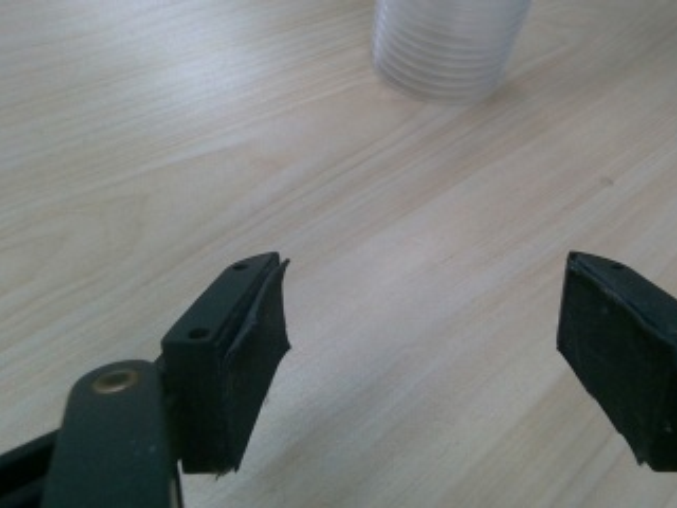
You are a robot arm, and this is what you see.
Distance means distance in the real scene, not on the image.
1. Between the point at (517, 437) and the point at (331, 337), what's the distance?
6.7 cm
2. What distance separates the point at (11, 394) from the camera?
14.1 cm
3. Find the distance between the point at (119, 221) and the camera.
17.5 cm
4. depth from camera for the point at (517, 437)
13.9 cm
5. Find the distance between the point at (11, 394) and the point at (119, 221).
6.5 cm
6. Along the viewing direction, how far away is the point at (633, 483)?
13.2 cm
